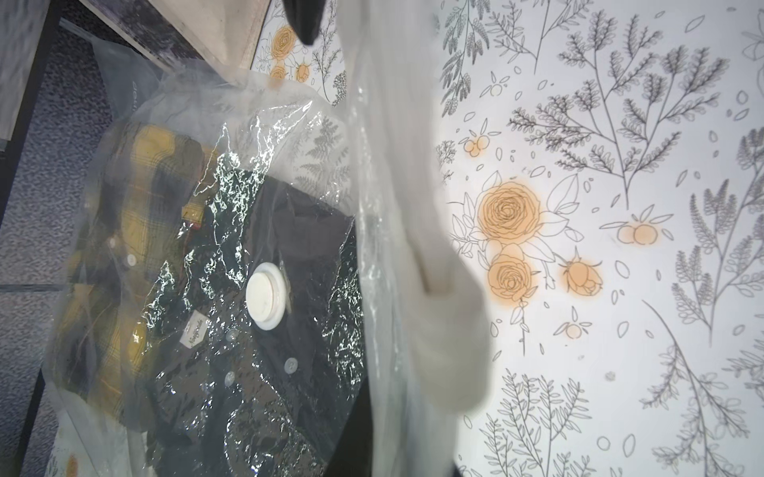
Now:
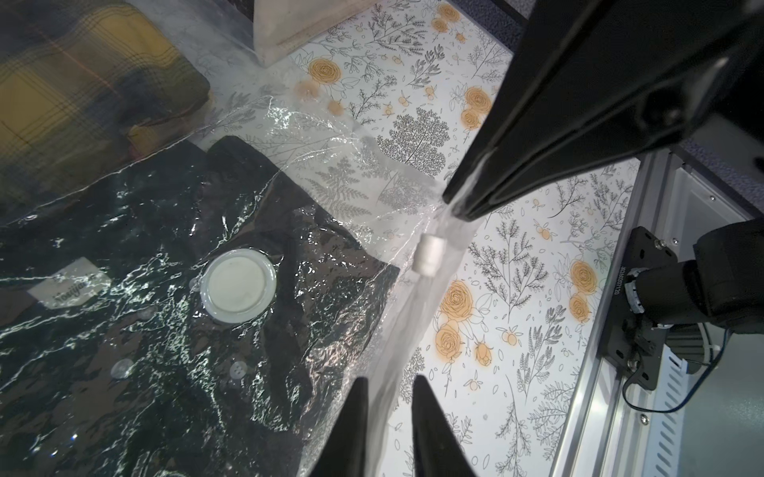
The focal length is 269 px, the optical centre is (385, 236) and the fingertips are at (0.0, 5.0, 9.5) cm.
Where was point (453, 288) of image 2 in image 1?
[500, 198]
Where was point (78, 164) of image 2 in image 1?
[169, 254]
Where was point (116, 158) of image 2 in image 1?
[185, 235]
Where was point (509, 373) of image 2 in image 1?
[650, 296]
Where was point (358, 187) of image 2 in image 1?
[343, 143]
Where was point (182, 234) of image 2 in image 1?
[229, 273]
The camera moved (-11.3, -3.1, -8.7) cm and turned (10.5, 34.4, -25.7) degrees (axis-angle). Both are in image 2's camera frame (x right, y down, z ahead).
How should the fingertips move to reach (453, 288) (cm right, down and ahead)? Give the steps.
Same point in image 1: (500, 198)
Lens distortion: small
With the camera's turn undone = (500, 198) rotated by (-10.5, -34.4, 25.7) degrees = (330, 263)
Parallax in x = 330 - 453 = -123 px
Pixels from centre = 330 - 385 = -55 px
Depth = (focal length * move right - pixels from centre * move ahead) / parallax = (269 * (-11.3) - (-55) * (-8.7)) / (-123) = (-3039.7 - 478.5) / (-123) = -3518.2 / (-123) = 28.6 cm
Right of the camera ~ 7.3 cm
Down from the camera ~ 5.2 cm
From the fingertips = (right, down, depth) - fingertips = (7.3, 5.2, 28.6) - (0.0, 5.0, 9.5) = (7.3, 0.2, 19.1) cm
Would the fingertips close on that exact spot? no
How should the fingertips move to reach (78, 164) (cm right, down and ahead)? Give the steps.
Same point in image 1: (169, 254)
Lens distortion: small
With the camera's turn undone = (169, 254) rotated by (-10.5, -34.4, 25.7) degrees = (-441, 49)
Parallax in x = -441 - 78 = -519 px
Pixels from centre = -441 - 385 = -826 px
Depth = (focal length * move right - pixels from centre * move ahead) / parallax = (269 * (-11.3) - (-826) * (-8.7)) / (-519) = (-3039.7 - 7186.2) / (-519) = -10225.9 / (-519) = 19.7 cm
Right of the camera ~ -22.6 cm
Down from the camera ~ -5.0 cm
From the fingertips = (right, down, depth) - fingertips = (-22.6, -5.0, 19.7) - (0.0, 5.0, 9.5) = (-22.6, -10.0, 10.2) cm
Would the fingertips close on that exact spot? no
